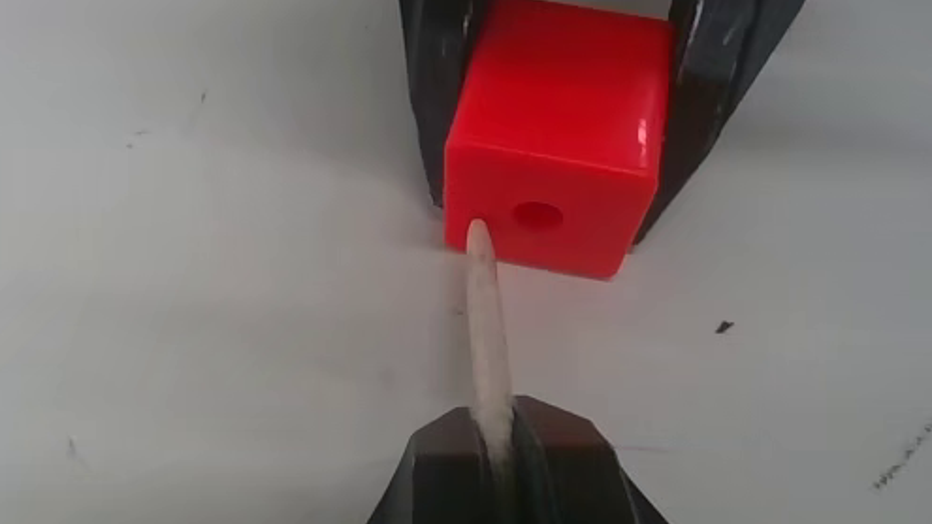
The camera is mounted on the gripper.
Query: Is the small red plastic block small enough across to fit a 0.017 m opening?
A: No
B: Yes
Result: A
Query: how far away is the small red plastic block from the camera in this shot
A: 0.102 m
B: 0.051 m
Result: A
